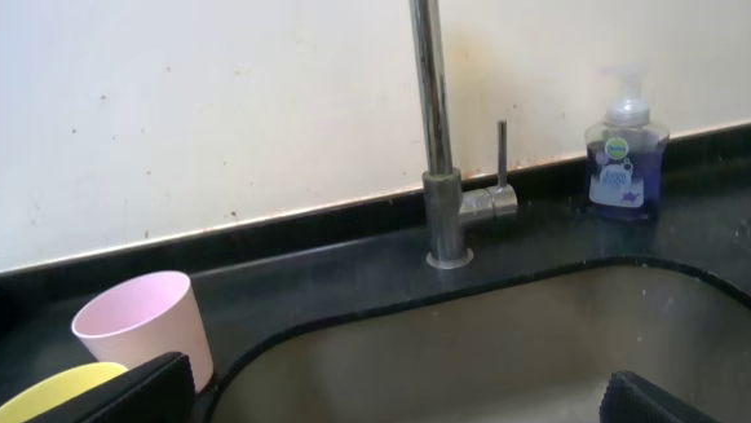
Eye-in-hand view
[INFO] lateral correction for the soap bottle at pixel (x=627, y=163): Right.
[INFO] left/right shift for the faucet at pixel (x=431, y=130): 7 millimeters to the right.
[INFO] remaining stroke from fingertips to the soap bottle at pixel (x=627, y=163): 251 millimeters.
[INFO] approach-axis distance from the fingertips to the faucet at pixel (x=431, y=130): 227 millimeters.
